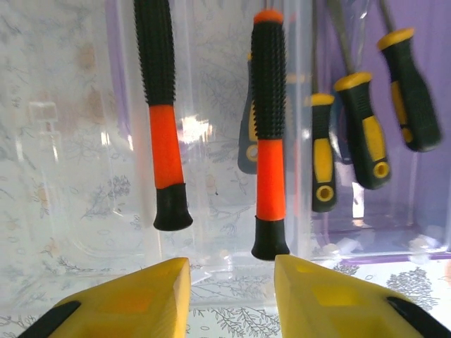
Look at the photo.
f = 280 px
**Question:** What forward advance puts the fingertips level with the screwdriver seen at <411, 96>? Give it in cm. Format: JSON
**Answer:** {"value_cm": 6.4}

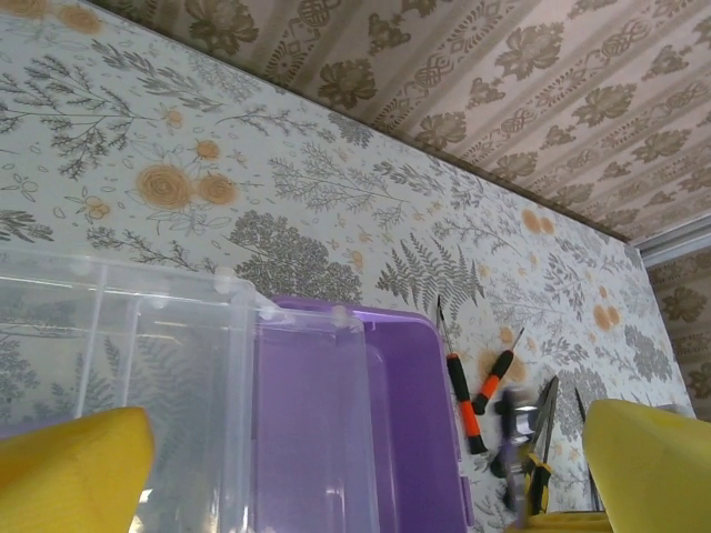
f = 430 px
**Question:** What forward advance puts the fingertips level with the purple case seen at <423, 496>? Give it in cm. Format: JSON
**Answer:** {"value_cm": 14.3}

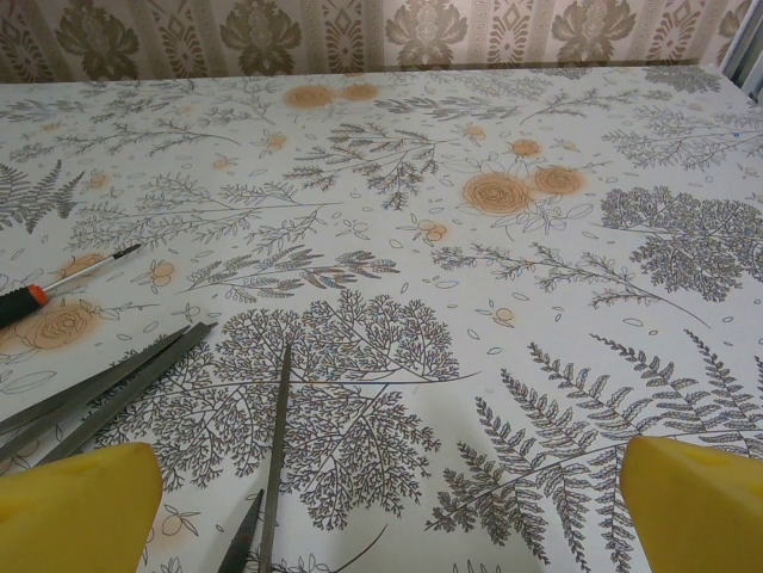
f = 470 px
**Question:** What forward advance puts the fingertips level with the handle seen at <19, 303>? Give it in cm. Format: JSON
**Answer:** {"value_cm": 12.6}

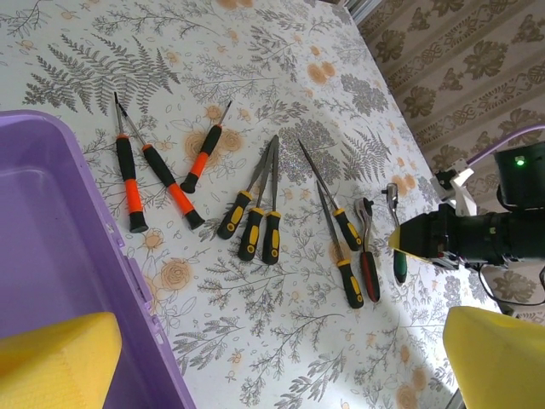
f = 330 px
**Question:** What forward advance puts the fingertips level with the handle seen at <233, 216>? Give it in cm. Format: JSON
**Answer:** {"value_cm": 23.9}

